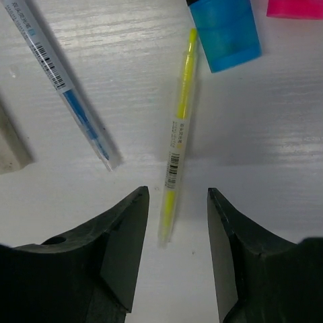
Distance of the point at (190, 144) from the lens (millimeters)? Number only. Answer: 160
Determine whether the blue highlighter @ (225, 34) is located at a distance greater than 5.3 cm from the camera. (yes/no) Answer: yes
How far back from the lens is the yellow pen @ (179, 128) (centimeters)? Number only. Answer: 15.1
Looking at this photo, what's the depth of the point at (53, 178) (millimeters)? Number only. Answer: 187
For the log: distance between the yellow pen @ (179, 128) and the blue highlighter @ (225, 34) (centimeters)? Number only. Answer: 5.5
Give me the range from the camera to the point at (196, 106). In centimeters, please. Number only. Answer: 14.8
